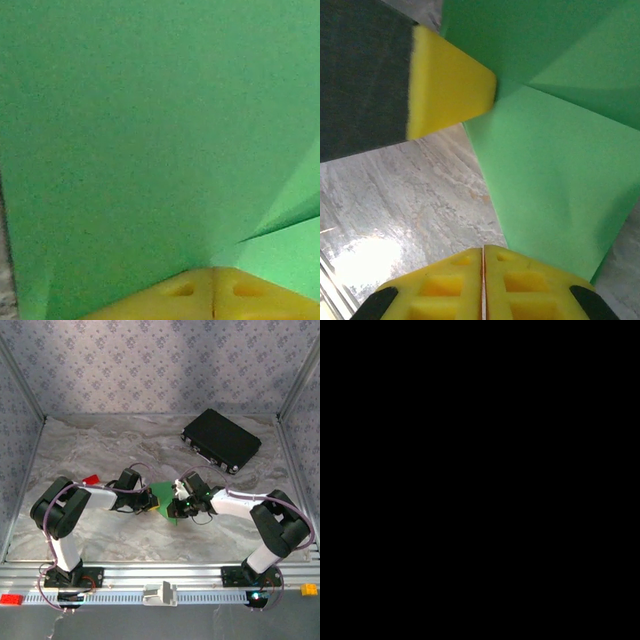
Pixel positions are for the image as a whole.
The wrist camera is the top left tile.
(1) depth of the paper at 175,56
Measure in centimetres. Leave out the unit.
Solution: 6.7
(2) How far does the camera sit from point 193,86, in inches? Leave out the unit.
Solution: 2.8
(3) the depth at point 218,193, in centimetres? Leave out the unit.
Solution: 8.7
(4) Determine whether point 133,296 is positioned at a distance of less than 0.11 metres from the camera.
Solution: yes
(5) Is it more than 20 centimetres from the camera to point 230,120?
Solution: no
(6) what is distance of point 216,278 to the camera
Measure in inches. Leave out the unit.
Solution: 3.4
